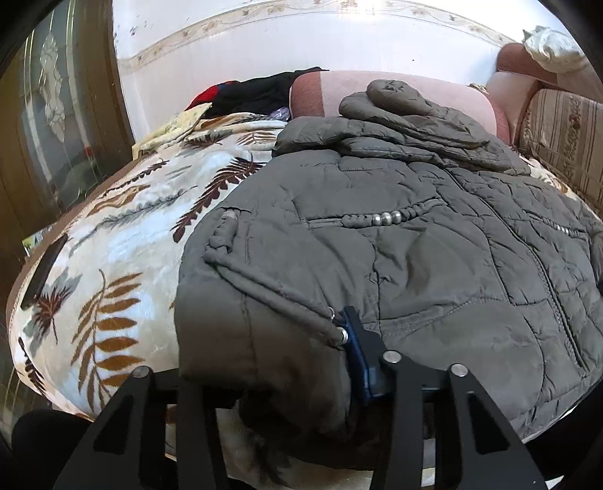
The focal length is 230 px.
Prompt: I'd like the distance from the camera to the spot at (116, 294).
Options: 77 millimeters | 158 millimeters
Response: 158 millimeters

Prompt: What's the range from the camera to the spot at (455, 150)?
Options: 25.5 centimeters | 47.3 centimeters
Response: 25.5 centimeters

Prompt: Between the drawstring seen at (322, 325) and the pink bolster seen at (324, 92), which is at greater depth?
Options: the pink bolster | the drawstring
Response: the pink bolster

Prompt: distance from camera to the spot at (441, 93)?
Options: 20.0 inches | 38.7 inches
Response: 20.0 inches

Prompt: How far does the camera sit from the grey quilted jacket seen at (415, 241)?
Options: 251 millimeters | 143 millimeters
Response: 143 millimeters

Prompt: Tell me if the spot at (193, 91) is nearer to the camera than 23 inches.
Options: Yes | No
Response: No

